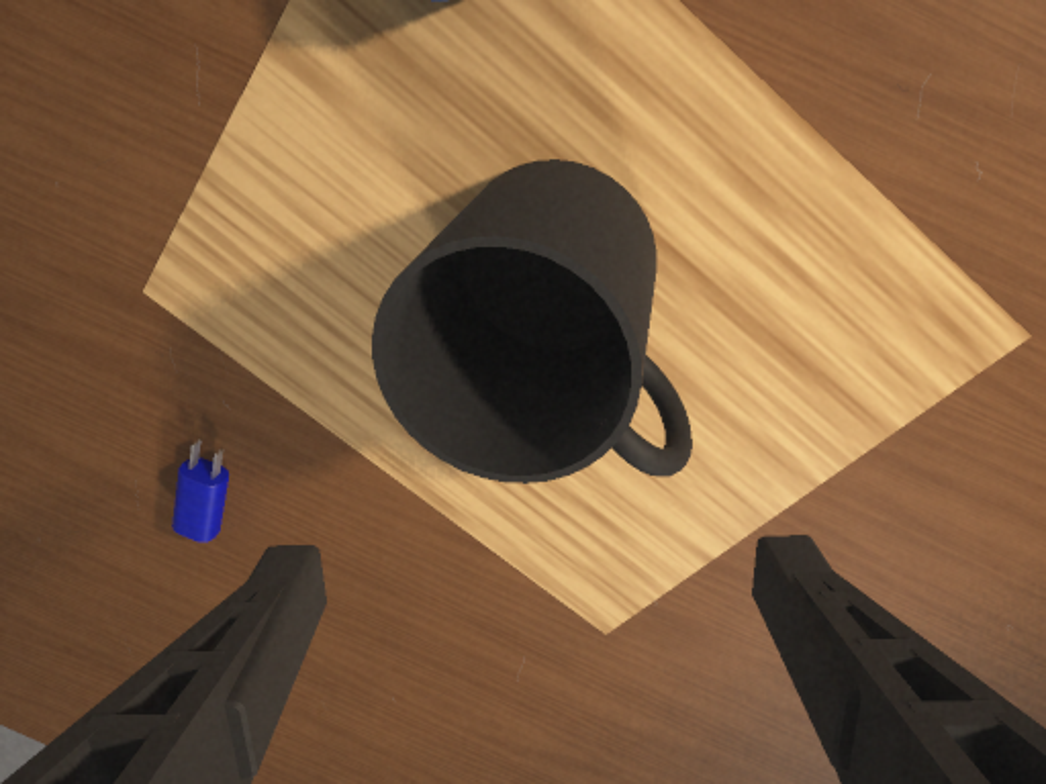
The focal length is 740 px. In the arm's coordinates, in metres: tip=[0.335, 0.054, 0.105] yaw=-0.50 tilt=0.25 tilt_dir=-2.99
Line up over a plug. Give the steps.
Plug: pixel (201, 497)
Going straight down, the gripper lands at: (629, 221)
Gap right in the image ≈ -0.218 m
Gap up in the image ≈ -0.150 m
Image right, in the arm's axes = (cos(yaw), sin(yaw)) = (cos(-0.50), sin(-0.50)) = (0.878, -0.479)
Image up, in the arm's axes = (-sin(yaw), cos(yaw)) = (0.479, 0.878)
Move = gap right × image right + gap up × image up = -0.218 × (0.878, -0.479) + (-0.150) × (0.479, 0.878) = (-0.263, -0.027) m
Target = tip + move = (0.335, 0.054) + (-0.263, -0.027) = (0.072, 0.027) m
Distance to move = √((-0.263)² + (-0.027)²) = 0.264 m
Lined up before moving (within 0.02 m)? 0.264 ≥ 0.02, so no
